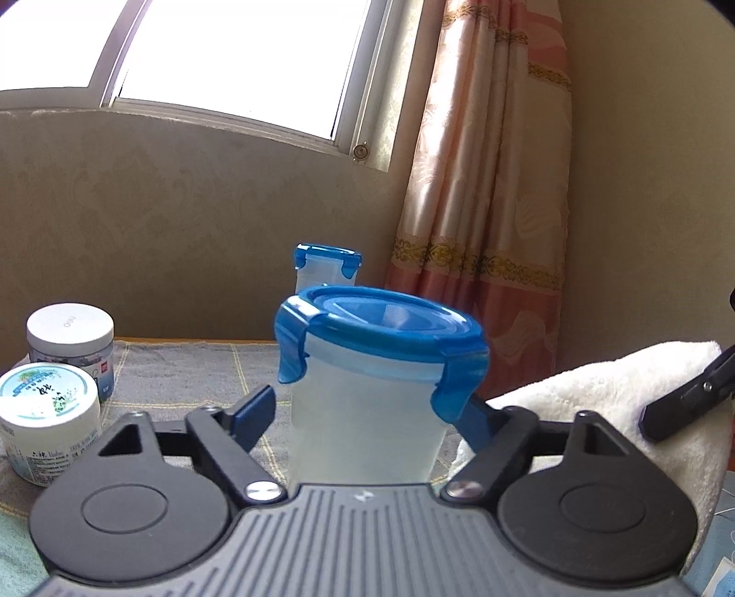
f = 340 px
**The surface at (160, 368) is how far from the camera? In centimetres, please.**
35.2 cm from the camera.

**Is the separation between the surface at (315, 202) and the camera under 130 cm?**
yes

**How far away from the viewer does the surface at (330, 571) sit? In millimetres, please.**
About 38 mm from the camera.

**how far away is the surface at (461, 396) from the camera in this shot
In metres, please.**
About 0.101 m from the camera.

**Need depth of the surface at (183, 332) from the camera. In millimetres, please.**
Looks like 640 mm.

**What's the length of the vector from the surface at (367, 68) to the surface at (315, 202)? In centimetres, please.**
The distance is about 49.3 cm.

